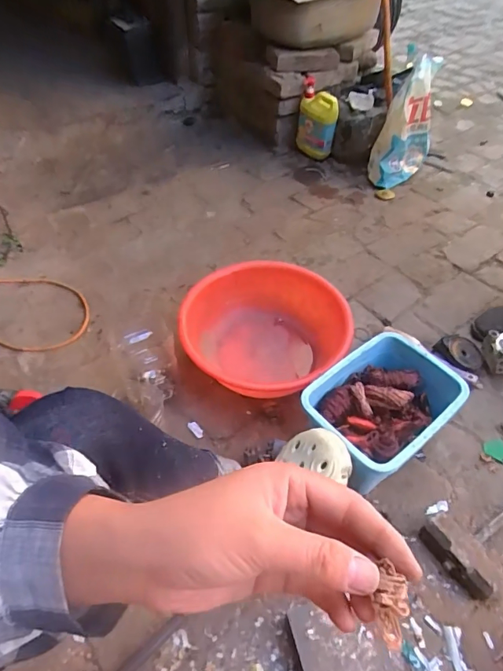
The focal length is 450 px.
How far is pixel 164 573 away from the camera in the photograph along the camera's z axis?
0.718 feet

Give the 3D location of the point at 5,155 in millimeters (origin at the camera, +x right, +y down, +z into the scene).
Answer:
(-892, -650, 1633)

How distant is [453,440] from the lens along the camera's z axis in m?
0.857

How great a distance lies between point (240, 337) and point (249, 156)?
34.75 inches

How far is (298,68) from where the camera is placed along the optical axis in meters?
1.453

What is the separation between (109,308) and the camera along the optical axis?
113.8 centimetres

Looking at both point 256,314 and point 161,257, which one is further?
point 161,257

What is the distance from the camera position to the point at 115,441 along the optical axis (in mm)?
365

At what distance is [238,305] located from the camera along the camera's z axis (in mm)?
1092

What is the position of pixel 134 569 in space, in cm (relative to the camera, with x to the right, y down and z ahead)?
(-5.8, 11.6, 22.3)

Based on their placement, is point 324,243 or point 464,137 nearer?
point 324,243

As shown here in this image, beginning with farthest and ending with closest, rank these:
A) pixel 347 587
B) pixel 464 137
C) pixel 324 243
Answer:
pixel 464 137 → pixel 324 243 → pixel 347 587

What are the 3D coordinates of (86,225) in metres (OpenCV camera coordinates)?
(-0.527, -0.353, 1.444)

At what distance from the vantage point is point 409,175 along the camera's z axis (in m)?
1.439

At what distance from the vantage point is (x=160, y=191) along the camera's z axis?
1.506m

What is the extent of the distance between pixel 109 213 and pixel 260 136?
24.57 inches

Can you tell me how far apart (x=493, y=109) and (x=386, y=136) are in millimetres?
725

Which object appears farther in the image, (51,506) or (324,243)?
(324,243)

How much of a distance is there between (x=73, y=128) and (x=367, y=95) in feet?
3.595

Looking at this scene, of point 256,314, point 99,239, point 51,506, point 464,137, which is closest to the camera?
point 51,506

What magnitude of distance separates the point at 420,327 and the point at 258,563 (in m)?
0.956

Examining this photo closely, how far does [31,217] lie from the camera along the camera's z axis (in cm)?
150.8

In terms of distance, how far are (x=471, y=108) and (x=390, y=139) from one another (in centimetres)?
70.4
